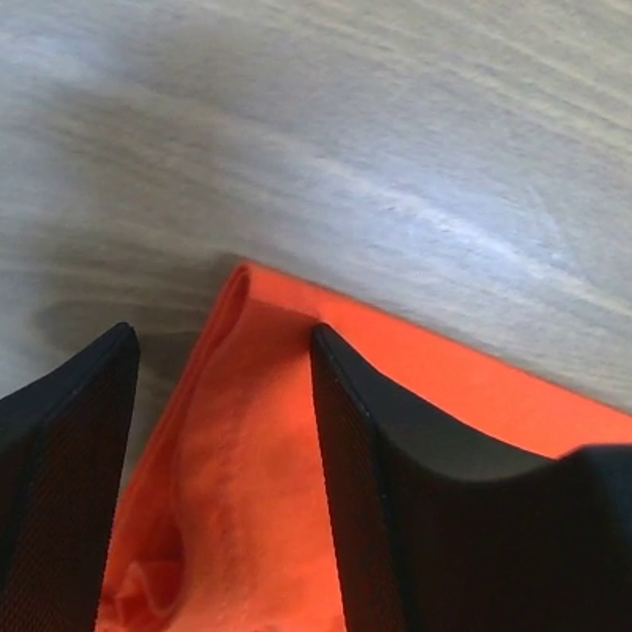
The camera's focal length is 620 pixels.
How far off are the gripper fingertips from the orange t-shirt located at x=221, y=539?
2.0 inches.

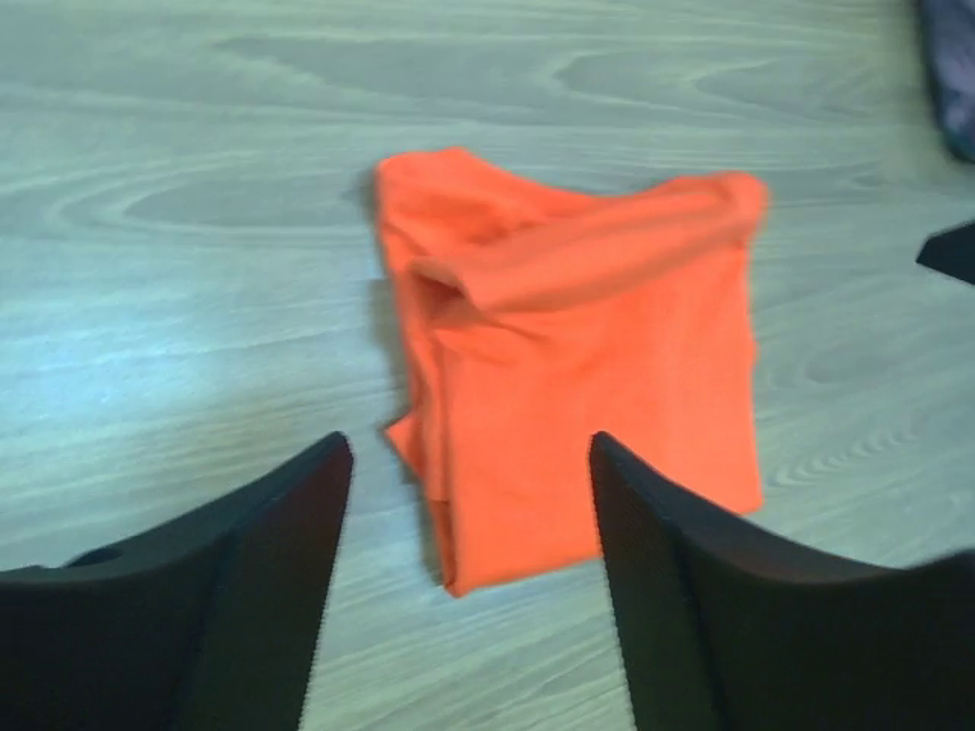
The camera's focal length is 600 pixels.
How far off are the gripper fingertips from the orange cloth located at x=567, y=316?
8.3 inches.

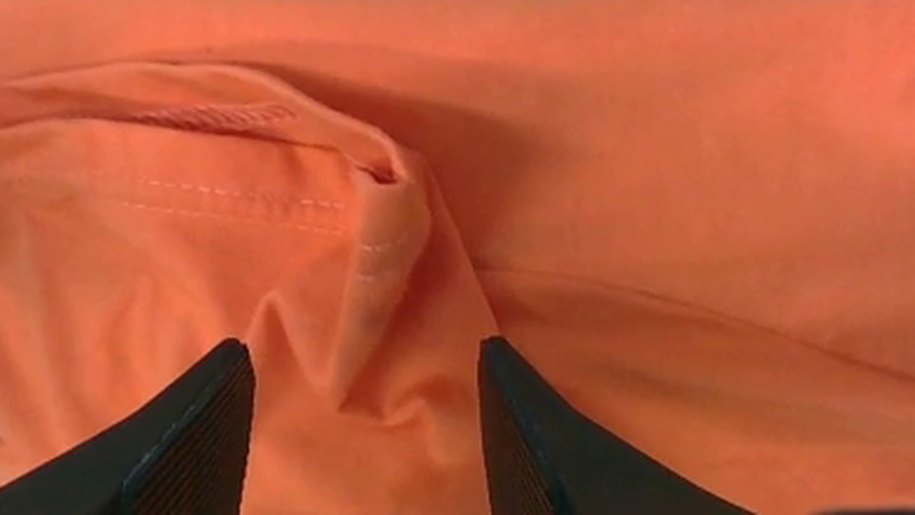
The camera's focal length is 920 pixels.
How far off are the gripper fingertips from the orange cloth located at x=804, y=234?
3.2 inches.

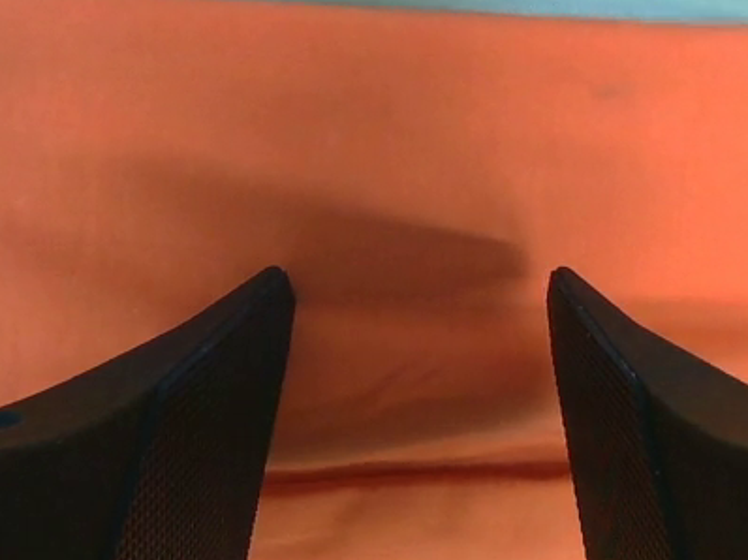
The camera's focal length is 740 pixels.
How far off are the gripper fingertips from the orange cloth located at x=74, y=158?
2.7 inches.

